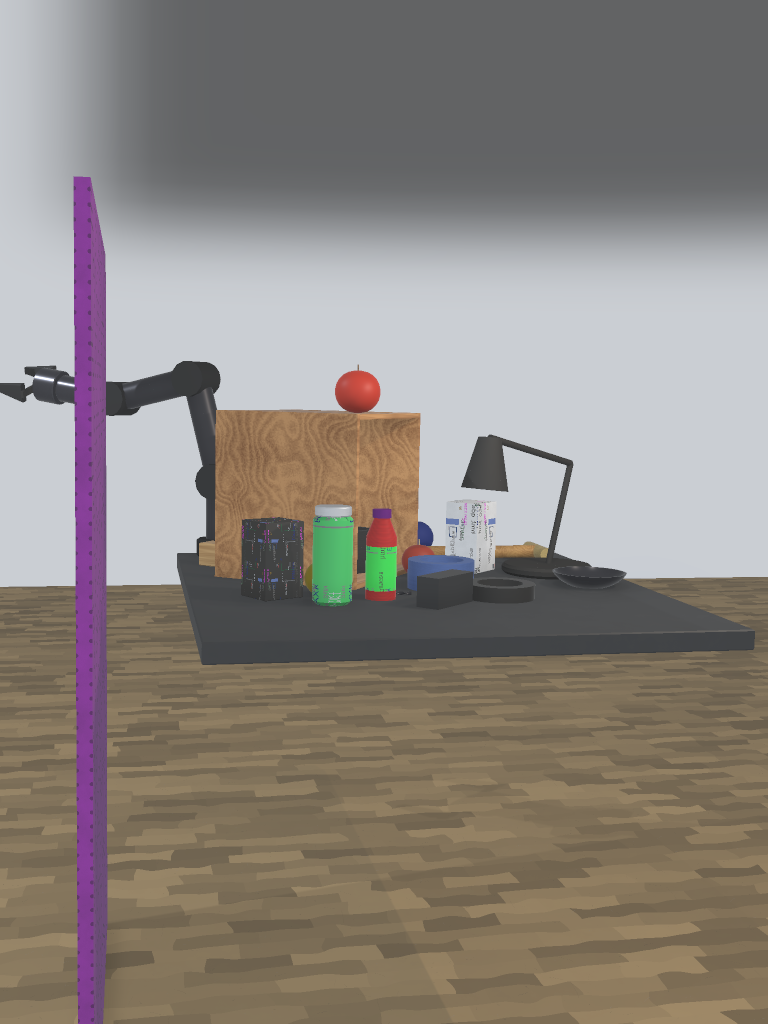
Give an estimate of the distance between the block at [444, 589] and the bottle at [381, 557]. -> 12 cm
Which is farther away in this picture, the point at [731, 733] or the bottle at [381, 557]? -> the point at [731, 733]
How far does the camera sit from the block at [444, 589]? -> 180 cm
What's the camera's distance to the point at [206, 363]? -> 231 cm
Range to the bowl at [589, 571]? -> 210 cm
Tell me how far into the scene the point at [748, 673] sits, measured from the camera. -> 475 cm
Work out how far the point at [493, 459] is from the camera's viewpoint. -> 202 cm
